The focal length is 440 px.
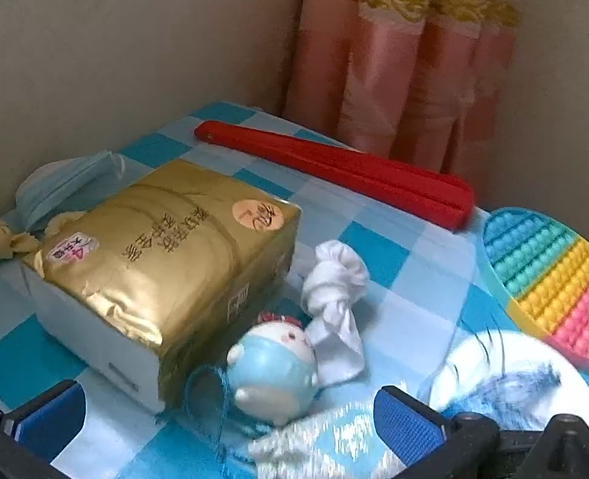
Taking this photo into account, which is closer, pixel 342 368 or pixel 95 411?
pixel 95 411

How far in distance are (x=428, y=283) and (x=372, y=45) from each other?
29.4cm

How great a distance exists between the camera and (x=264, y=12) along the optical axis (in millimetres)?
526

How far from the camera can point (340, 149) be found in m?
0.44

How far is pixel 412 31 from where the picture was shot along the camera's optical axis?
458mm

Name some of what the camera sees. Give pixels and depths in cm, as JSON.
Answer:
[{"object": "silvery-blue sachet", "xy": [319, 451], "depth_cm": 17.3}, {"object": "blue face mask", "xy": [65, 183], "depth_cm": 29.6}, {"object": "rainbow pop-it mat", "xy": [559, 285], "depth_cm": 36.1}, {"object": "knotted white cloth", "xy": [334, 301], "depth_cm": 25.9}, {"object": "gold tissue pack", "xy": [161, 262], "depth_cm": 21.2}, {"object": "red folded fan", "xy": [337, 167], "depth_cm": 42.3}]

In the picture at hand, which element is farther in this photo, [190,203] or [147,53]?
[147,53]

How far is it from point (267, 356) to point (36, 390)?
129 mm

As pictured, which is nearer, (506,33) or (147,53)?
(147,53)

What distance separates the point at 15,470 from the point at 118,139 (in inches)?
15.51

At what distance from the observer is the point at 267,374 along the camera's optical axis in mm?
200

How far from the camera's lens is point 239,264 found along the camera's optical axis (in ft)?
0.74

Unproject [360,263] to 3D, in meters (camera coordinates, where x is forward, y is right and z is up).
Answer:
(0.287, 0.043, -0.015)

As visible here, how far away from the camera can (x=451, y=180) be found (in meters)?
0.42

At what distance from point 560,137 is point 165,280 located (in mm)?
1062

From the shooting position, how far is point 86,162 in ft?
1.00

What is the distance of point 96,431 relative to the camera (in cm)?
19.6

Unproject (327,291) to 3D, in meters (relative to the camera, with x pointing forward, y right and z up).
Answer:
(0.261, 0.020, -0.030)
